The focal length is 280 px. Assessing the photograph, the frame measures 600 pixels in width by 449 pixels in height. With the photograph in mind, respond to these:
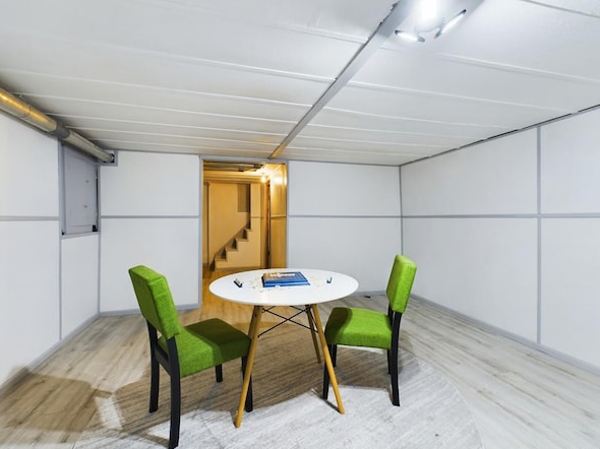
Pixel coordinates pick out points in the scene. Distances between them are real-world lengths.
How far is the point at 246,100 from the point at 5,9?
4.19 ft

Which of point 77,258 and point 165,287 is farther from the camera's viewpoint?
point 77,258

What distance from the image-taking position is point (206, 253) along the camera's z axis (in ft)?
24.8

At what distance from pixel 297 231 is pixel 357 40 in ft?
10.7

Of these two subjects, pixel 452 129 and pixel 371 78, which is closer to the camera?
pixel 371 78

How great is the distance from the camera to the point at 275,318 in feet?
12.1

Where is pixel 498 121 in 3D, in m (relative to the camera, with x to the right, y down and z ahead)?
(1.92, -1.00, 2.67)

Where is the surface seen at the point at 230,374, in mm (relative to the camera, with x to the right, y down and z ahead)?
(-580, 1249, 2376)

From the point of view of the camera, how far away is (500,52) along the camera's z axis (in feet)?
5.04

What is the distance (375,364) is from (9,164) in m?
3.37

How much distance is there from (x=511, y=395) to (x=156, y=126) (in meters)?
3.79

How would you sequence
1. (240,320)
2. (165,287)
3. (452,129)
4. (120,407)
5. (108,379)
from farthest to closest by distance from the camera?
(240,320) > (452,129) > (108,379) > (120,407) > (165,287)

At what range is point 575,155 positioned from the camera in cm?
245

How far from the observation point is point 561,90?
6.56 ft

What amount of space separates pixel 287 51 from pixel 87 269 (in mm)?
3479

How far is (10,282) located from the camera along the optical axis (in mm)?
2155

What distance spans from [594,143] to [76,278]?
520 cm

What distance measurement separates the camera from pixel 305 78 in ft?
6.07

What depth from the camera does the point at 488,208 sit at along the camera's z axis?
3267 mm

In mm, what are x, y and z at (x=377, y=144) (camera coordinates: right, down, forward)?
(986, -1012, 3529)

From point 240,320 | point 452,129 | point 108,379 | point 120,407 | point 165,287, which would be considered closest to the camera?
point 165,287

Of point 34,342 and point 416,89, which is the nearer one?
point 416,89

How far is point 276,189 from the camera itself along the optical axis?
5787 mm
